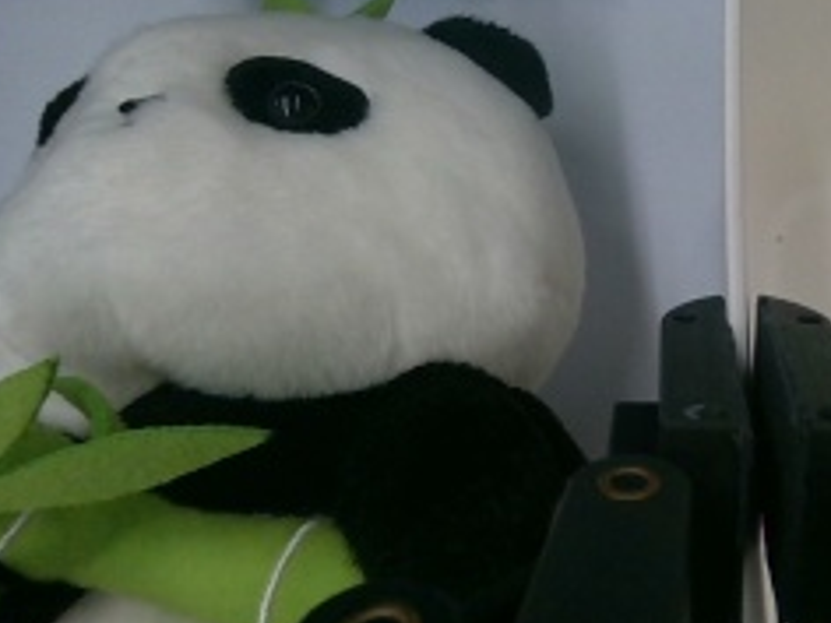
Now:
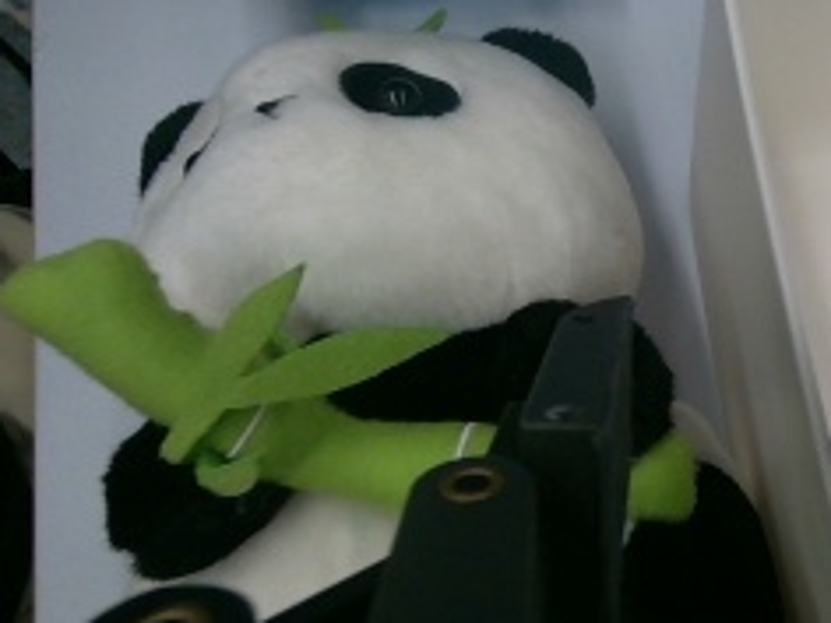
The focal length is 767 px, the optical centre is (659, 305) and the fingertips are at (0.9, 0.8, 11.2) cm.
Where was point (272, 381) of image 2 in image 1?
[26, 487]
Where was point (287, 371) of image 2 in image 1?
[46, 476]
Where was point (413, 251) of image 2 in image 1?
[273, 302]
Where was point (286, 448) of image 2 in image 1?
[66, 550]
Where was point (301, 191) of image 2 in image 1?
[138, 223]
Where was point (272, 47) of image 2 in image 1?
[155, 30]
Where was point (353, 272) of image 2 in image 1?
[198, 323]
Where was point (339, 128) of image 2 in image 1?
[201, 144]
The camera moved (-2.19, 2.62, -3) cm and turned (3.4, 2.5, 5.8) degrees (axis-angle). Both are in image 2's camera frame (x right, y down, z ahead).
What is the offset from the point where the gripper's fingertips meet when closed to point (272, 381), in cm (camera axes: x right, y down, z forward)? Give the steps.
Match in image 1: (26, 487)
Lens distortion: small
Without the rotation = (26, 487) rotated by (-3.4, -2.5, -5.8) degrees = (-20, 613)
Disparity in x = -20 - 272 = -292 px
Pixels from centre = -20 - 659 = -679 px
Depth = (focal length * move right - pixels from centre * move ahead) / disparity = (767 * (-2.19) - (-679) * (-3)) / (-292) = (-1679.73 - 2037) / (-292) = -3716.73 / (-292) = 12.7 cm
Right of the camera = (x - centre x) * depth / focal length = (272 - 659) * 12.7 / 767 = -6.4 cm
Down from the camera = (y - centre y) * depth / focal length = (381 - 305) * 12.7 / 767 = 1.3 cm
From the fingertips = (right, down, depth) - fingertips = (-6.4, 1.3, 12.7) - (0.9, 0.8, 11.2) = (-7.3, 0.5, 1.5) cm
Between the fingers? no
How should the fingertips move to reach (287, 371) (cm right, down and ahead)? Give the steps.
Match in image 1: (46, 476)
Lens distortion: small
Without the rotation = (46, 476) rotated by (-3.4, -2.5, -5.8) degrees = (2, 598)
Disparity in x = 2 - 287 = -285 px
Pixels from centre = 2 - 659 = -657 px
Depth = (focal length * move right - pixels from centre * move ahead) / disparity = (767 * (-2.19) - (-657) * (-3)) / (-285) = (-1679.73 - 1971) / (-285) = -3650.73 / (-285) = 12.8 cm
Right of the camera = (x - centre x) * depth / focal length = (287 - 659) * 12.8 / 767 = -6.2 cm
Down from the camera = (y - centre y) * depth / focal length = (371 - 305) * 12.8 / 767 = 1.1 cm
From the fingertips = (right, down, depth) - fingertips = (-6.2, 1.1, 12.8) - (0.9, 0.8, 11.2) = (-7.1, 0.3, 1.6) cm
Between the fingers? no
